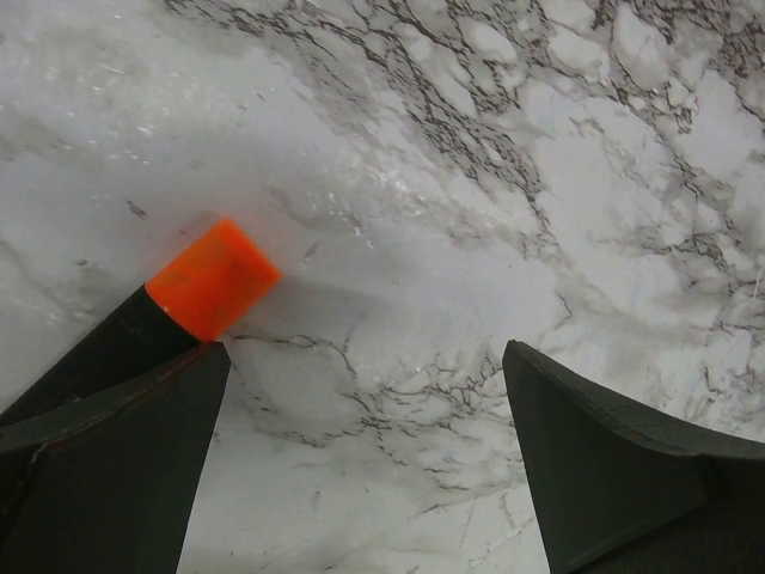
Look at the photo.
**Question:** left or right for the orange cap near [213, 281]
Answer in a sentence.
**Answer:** The side of the gripper that the orange cap near [213, 281] is on is the left.

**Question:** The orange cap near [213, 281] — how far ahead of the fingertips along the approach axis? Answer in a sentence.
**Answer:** For the fingertips to be even with the orange cap near [213, 281], the arm must advance 1.1 cm.

